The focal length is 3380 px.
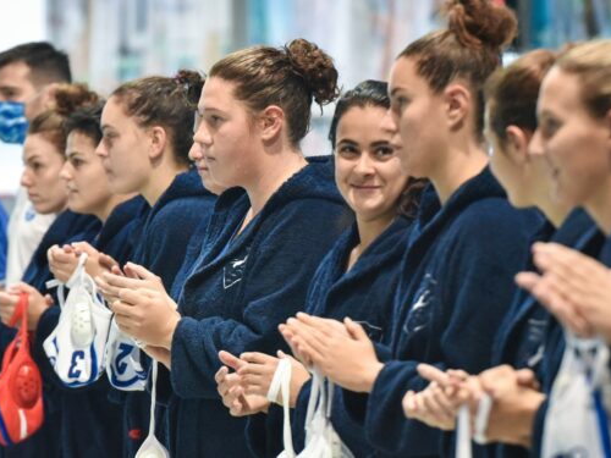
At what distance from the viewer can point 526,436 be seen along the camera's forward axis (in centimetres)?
543

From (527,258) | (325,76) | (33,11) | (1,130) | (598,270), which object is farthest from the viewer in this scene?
(33,11)

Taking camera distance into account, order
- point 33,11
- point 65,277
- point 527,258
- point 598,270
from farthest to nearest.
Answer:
point 33,11, point 65,277, point 527,258, point 598,270

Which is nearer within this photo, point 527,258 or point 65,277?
point 527,258

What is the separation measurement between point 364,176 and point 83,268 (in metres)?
2.38

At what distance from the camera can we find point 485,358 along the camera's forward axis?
19.4 feet

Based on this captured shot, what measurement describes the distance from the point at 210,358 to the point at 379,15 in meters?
8.57

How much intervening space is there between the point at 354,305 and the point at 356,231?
372 millimetres

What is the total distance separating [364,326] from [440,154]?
0.62 m

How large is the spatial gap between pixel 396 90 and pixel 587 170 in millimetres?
1300

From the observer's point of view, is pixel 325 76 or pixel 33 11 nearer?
pixel 325 76

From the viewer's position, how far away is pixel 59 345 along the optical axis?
9142 millimetres

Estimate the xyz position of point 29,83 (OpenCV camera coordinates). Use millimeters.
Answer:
(-1047, -552, 12811)

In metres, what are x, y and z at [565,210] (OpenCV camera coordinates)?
(0.43, -0.03, 5.58)

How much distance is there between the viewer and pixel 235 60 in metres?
7.96

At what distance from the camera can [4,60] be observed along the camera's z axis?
12.9 m

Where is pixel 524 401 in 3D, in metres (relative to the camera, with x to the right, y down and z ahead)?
(0.35, 0.27, 5.34)

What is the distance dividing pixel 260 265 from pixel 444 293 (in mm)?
1689

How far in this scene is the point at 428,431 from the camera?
6151 millimetres

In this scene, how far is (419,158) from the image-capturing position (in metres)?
6.28

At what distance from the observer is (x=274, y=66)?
7.98 metres

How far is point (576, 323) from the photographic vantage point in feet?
15.7

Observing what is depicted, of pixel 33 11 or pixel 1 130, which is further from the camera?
pixel 33 11
